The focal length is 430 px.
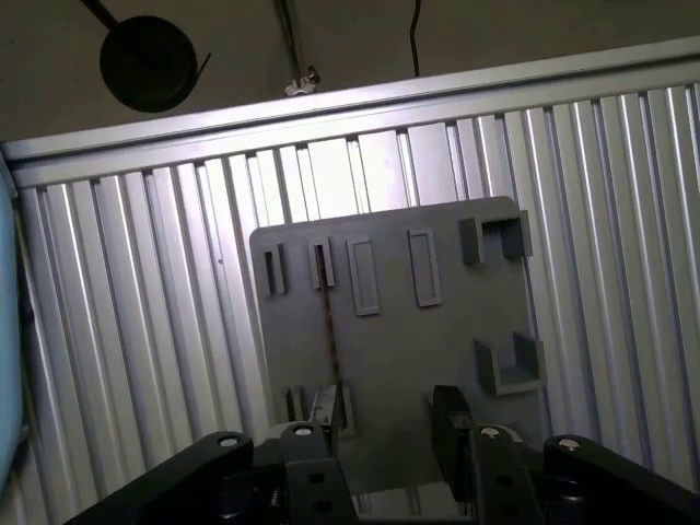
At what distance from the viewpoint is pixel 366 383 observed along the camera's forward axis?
33.3cm

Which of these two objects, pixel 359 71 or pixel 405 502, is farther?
pixel 359 71

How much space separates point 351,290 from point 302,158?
0.358ft

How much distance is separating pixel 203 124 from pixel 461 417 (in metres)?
0.289

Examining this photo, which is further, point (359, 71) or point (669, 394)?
point (359, 71)

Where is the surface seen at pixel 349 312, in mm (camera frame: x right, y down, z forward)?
(-1, 34, 330)

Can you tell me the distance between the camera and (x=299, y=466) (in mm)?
96

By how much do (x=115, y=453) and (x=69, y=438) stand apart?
37mm

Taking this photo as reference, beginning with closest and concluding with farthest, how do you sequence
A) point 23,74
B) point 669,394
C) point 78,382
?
1. point 78,382
2. point 669,394
3. point 23,74

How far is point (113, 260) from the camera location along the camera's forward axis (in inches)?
12.94

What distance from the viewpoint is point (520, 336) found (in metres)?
0.328

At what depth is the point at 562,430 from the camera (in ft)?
1.150

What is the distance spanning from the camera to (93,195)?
1.071ft

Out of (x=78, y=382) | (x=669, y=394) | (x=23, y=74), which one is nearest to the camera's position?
(x=78, y=382)

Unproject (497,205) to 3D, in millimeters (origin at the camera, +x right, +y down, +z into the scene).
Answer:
(113, -48, 334)

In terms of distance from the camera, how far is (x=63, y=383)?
0.327 metres

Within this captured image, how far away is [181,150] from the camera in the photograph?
32.7cm

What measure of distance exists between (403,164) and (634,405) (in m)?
0.274

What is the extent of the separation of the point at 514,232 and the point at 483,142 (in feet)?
0.259

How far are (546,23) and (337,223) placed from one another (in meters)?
1.155

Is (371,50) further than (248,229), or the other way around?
(371,50)

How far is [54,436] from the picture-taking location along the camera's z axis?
32.8 centimetres

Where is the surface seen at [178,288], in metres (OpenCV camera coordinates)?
(-0.132, 0.016, 0.330)
